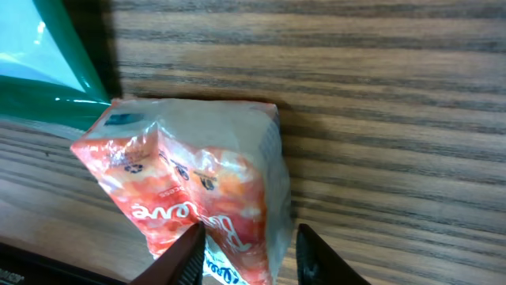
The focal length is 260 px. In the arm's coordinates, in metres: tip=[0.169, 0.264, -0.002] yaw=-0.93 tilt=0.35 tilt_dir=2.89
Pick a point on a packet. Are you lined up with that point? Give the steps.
Packet: at (182, 157)
Where the gripper would land: (249, 236)
Error right in the picture ≈ -0.013 m
Error up in the picture ≈ 0.045 m
Picture right, in the arm's axes = (cos(yaw), sin(yaw)) = (cos(-0.93), sin(-0.93)) = (0.598, -0.802)
Picture up, in the arm's axes = (-sin(yaw), cos(yaw)) = (0.802, 0.598)
Move = error right × picture right + error up × picture up = -0.013 × (0.598, -0.802) + 0.045 × (0.802, 0.598) = (0.028, 0.037) m
Target = tip + move = (0.169, 0.264) + (0.028, 0.037) = (0.197, 0.301) m
Distance to move = √(0.028² + 0.037²) = 0.046 m
Lined up (within 0.02 m)? 0.046 ≥ 0.02, so no
